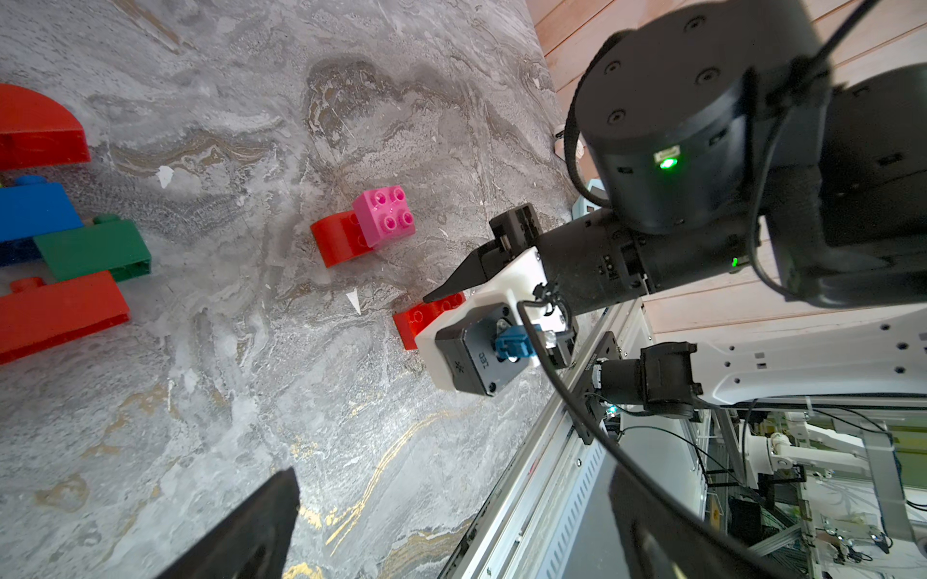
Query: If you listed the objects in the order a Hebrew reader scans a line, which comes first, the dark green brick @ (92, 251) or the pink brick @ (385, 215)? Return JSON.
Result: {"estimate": "the pink brick"}
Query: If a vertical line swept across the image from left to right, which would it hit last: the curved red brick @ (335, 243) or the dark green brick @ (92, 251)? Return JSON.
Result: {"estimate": "the curved red brick"}
